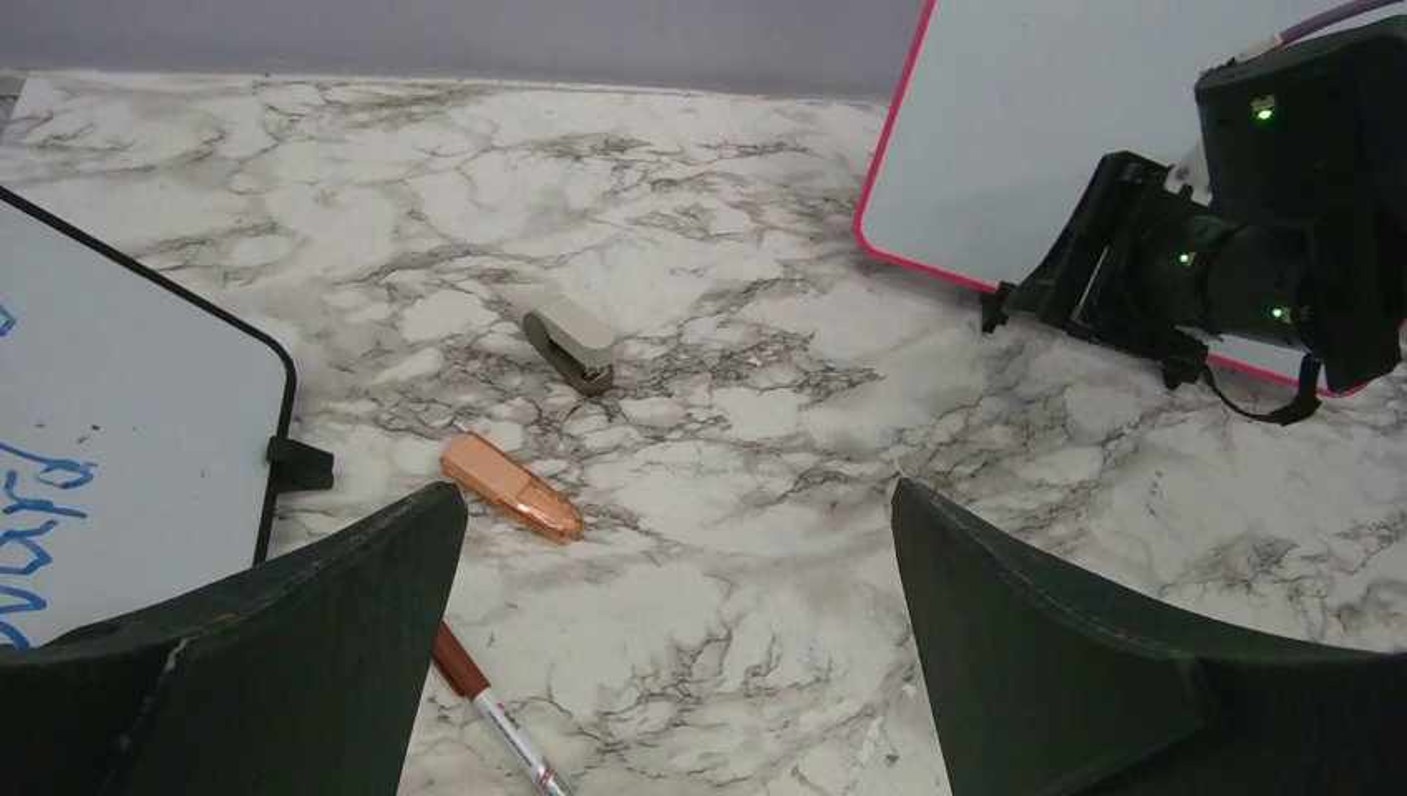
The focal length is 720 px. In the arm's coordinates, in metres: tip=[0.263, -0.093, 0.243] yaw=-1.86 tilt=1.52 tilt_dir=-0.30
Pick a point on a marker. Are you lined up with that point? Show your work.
Marker: pixel (462, 672)
Spot straight below the gripper: (589, 745)
Offset right in the picture ≈ -0.061 m
Offset up in the picture ≈ 0.027 m
Picture right, in the arm's axes = (cos(yaw), sin(yaw)) = (cos(-1.86), sin(-1.86)) = (-0.285, -0.958)
Picture up, in the arm's axes = (-sin(yaw), cos(yaw)) = (0.958, -0.285)
Move = offset right × picture right + offset up × picture up = -0.061 × (-0.285, -0.958) + 0.027 × (0.958, -0.285) = (0.043, 0.051) m
New position = tip + move = (0.263, -0.093) + (0.043, 0.051) = (0.306, -0.042) m
Distance to move = √(0.043² + 0.051²) = 0.067 m
Lined up (within 0.02 m)? 0.067 ≥ 0.02, so no
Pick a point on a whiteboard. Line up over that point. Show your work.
Whiteboard: pixel (143, 382)
Spot straight below the gripper: (589, 745)
Offset right in the picture ≈ -0.206 m
Offset up in the picture ≈ 0.118 m
Picture right, in the arm's axes = (cos(yaw), sin(yaw)) = (cos(-1.86), sin(-1.86)) = (-0.285, -0.958)
Picture up, in the arm's axes = (-sin(yaw), cos(yaw)) = (0.958, -0.285)
Move = offset right × picture right + offset up × picture up = -0.206 × (-0.285, -0.958) + 0.118 × (0.958, -0.285) = (0.172, 0.164) m
New position = tip + move = (0.263, -0.093) + (0.172, 0.164) = (0.435, 0.071) m
Distance to move = √(0.172² + 0.164²) = 0.238 m
Lined up to begin with (within 0.02 m)? 0.238 ≥ 0.02, so no
